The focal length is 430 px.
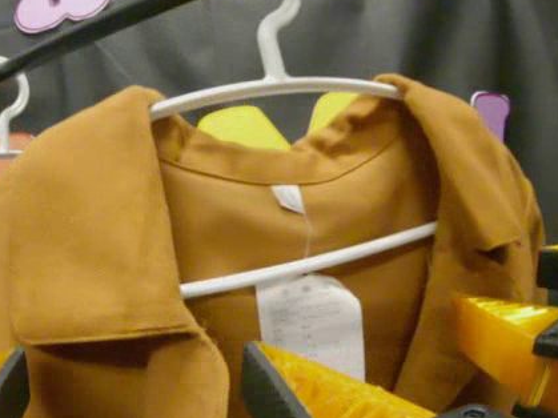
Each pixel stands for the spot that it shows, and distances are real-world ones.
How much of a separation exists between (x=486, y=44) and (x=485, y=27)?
0.149ft

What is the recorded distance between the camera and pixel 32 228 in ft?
0.44

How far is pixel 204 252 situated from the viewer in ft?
0.62

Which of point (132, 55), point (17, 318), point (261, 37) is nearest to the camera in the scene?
point (17, 318)

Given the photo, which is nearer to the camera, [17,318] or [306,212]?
[17,318]

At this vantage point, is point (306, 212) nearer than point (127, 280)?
No

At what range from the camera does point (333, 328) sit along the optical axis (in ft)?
0.66

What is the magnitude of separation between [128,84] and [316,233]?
0.66 meters

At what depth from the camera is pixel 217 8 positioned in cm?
74.4

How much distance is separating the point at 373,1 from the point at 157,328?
0.86 metres

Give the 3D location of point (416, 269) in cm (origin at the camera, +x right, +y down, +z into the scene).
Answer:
(7.6, 3.7, 22.0)

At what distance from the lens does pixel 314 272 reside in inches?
8.03

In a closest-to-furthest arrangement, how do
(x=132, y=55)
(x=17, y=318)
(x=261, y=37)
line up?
1. (x=17, y=318)
2. (x=261, y=37)
3. (x=132, y=55)

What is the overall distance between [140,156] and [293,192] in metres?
0.08

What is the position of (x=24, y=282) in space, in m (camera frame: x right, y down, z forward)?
(-0.088, 0.032, 0.130)

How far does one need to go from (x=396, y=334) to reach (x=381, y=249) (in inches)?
2.16

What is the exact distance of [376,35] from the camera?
77.4cm

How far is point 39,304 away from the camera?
128 mm

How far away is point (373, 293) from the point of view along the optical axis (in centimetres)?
21.2

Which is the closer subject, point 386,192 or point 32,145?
point 32,145

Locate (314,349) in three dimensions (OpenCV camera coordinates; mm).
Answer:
(21, 76, 197)

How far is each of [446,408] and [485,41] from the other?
0.84 meters

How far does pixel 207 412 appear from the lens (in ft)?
0.44
